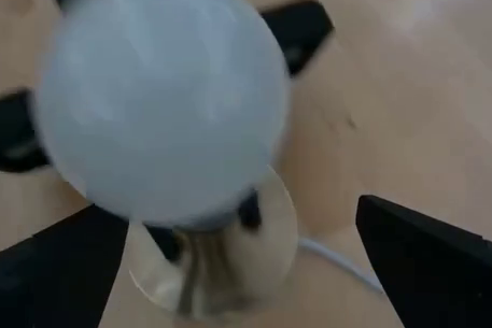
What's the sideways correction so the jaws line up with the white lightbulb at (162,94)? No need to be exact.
2 centimetres left, roughly.
